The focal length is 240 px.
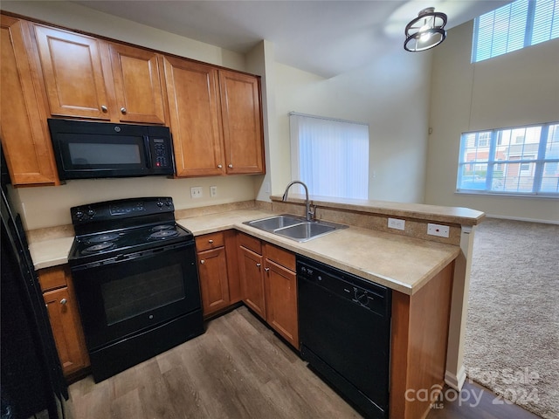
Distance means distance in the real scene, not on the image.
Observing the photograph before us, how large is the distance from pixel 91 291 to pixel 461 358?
240cm

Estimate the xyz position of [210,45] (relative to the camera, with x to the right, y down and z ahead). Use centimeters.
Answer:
(-70, -167, 241)

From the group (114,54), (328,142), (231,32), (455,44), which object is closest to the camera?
(114,54)

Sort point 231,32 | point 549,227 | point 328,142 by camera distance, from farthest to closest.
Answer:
point 549,227, point 328,142, point 231,32

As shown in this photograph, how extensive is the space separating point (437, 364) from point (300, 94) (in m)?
3.10

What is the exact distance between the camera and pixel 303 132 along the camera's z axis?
10.4 ft

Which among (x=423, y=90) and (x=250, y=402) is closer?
(x=250, y=402)

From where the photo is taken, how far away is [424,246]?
54.4 inches

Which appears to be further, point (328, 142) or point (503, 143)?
point (503, 143)

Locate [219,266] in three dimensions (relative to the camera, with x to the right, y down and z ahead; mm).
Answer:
(-548, 524, 2162)

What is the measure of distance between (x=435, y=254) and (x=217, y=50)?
2.69m

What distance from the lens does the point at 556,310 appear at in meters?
2.14

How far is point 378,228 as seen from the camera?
173cm

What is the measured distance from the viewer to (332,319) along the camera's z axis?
4.50ft

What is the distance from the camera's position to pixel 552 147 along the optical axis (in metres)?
4.75

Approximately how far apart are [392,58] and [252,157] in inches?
157

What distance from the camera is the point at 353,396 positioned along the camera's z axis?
1333 mm

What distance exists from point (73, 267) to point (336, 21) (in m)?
2.73

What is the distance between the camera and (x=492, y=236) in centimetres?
424

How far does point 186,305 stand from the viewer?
6.28ft

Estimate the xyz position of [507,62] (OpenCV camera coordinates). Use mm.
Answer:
(4830, -3125, 5016)

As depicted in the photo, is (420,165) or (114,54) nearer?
(114,54)

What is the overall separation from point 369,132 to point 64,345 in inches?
189
